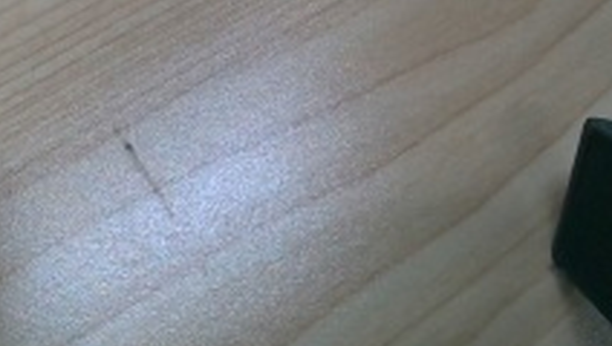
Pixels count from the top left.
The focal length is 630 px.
Judging from the image, how far is the surface at (x=252, y=157) from the surface at (x=99, y=304)? I need it in centimetres. Reply in plain English. About 3.3 centimetres.
Find the distance between the surface at (x=197, y=344) and the surface at (x=558, y=148). I need it in centimetres. Reply in plain English. Close to 6.8 centimetres.
Report the point-to-point distance between the surface at (x=526, y=289) and the surface at (x=446, y=289). I need it in centimetres. Reply in plain English. About 1.3 centimetres, straight-line.
Depth to the surface at (x=99, y=304), please. I need it in centimetres. Reply in plain English. 9.1 centimetres.
Depth estimate for the surface at (x=252, y=157), please. I need it in centimetres. Reply in plain English. Looks like 10.2 centimetres.
How far from the camera would you say the surface at (x=446, y=289) is? I need it in centimetres. Reply in plain English. Looks like 10.0 centimetres.
